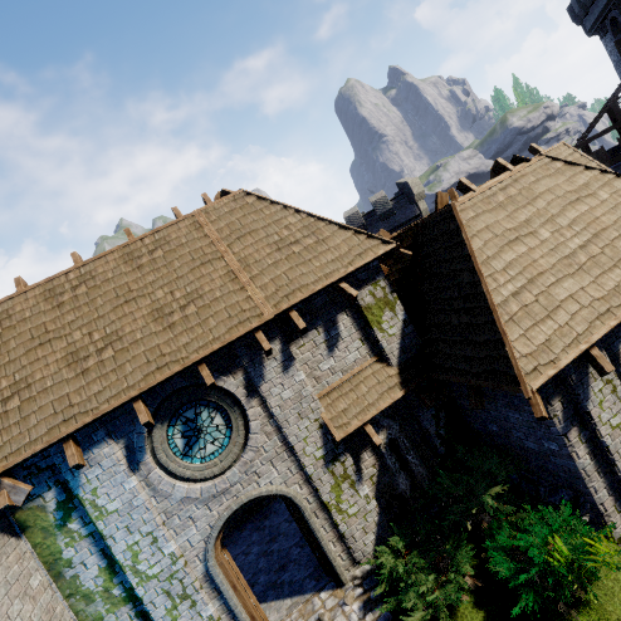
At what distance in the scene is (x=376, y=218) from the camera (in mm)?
32758

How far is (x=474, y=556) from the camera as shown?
798 cm

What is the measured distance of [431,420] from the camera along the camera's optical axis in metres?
9.68

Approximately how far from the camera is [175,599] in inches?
316

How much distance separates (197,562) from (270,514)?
18.2ft

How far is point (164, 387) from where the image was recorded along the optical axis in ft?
27.1

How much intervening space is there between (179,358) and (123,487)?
262 centimetres

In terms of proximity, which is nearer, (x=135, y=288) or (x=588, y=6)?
(x=135, y=288)

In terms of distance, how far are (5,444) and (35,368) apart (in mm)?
1443

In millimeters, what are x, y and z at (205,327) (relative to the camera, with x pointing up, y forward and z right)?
(-334, 8434, -2181)

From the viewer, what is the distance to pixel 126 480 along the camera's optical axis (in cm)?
793

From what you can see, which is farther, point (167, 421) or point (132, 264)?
point (132, 264)

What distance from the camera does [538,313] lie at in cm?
726

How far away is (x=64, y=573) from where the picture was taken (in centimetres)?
777

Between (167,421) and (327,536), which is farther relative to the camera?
(327,536)

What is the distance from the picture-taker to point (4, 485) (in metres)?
7.08

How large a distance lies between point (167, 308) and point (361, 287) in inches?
171

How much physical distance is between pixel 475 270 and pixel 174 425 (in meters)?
6.95

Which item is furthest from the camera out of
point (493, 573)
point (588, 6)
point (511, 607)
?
point (588, 6)

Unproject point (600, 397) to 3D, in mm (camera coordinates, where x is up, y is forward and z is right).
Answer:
(-1571, 7262, 5264)

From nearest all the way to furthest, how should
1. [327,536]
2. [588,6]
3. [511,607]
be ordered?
1. [511,607]
2. [327,536]
3. [588,6]

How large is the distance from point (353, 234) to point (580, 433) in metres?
6.07

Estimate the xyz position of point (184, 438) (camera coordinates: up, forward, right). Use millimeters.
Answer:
(-2653, 8575, -2643)
